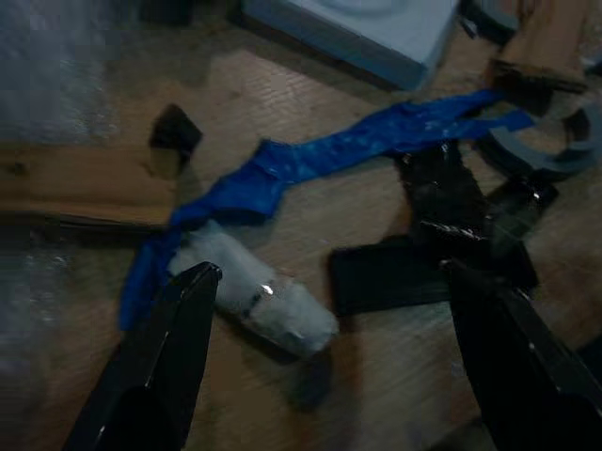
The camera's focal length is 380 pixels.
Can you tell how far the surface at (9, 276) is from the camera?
About 135 mm

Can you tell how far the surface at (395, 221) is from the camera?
About 169 mm

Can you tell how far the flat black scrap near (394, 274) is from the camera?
About 157 mm

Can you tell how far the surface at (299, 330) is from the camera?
About 130 mm

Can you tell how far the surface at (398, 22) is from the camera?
About 188 mm

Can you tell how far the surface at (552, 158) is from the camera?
About 176 mm

